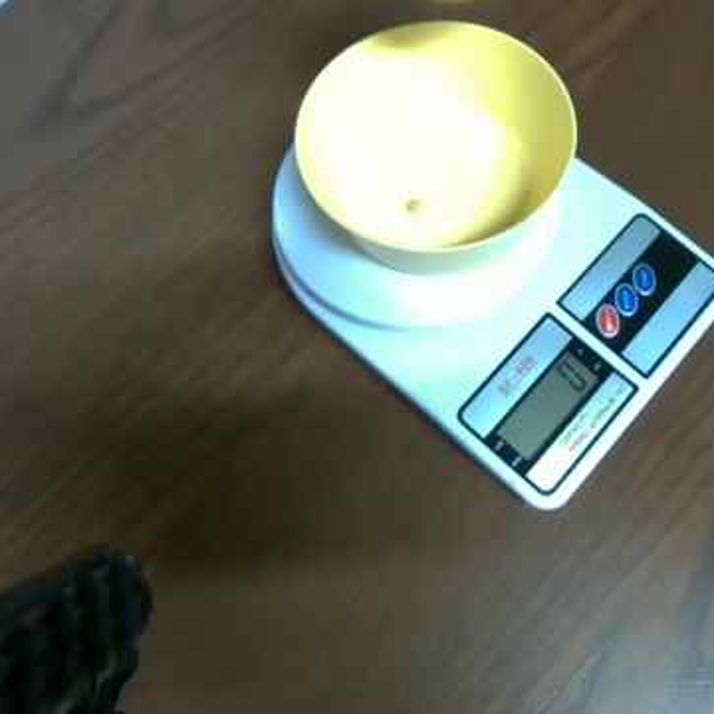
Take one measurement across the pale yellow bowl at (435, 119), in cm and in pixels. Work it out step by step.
True size ≈ 11.3 cm
Edges: (348, 227), (527, 48)
Size in the image = √((527 - 348)² + (227 - 48)²) = 253 px
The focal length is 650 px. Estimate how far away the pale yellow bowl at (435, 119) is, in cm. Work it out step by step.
Depth = focal length × true size / size in the image = 650 × 11.3 / 253 = 29.0 cm
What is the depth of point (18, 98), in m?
0.396
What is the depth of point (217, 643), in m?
0.280
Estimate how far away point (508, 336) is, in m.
0.301
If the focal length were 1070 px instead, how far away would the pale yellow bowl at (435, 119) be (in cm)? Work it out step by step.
Depth = focal length × true size / size in the image = 1070 × 11.3 / 253 = 47.8 cm
